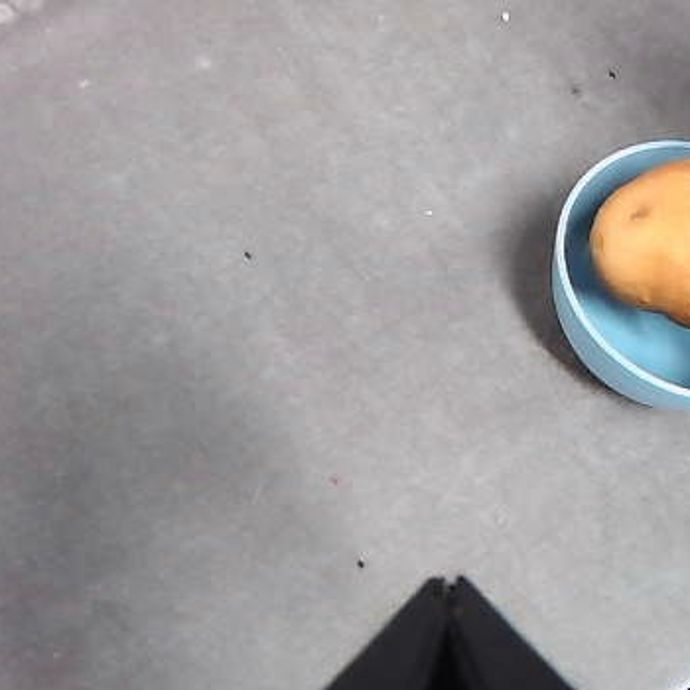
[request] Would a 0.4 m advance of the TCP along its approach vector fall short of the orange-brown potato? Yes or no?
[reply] No
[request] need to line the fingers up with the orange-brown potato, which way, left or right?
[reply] Right
